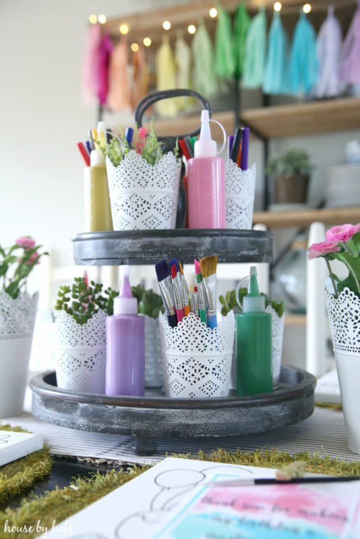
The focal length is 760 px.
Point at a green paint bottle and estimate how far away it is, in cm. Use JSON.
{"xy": [253, 343], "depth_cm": 101.1}
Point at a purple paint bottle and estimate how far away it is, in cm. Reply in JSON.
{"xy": [125, 343], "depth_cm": 98.9}
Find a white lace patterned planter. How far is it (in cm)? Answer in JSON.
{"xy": [197, 357], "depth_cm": 96.7}
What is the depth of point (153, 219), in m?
1.014
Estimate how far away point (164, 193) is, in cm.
102.0
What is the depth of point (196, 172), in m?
1.028
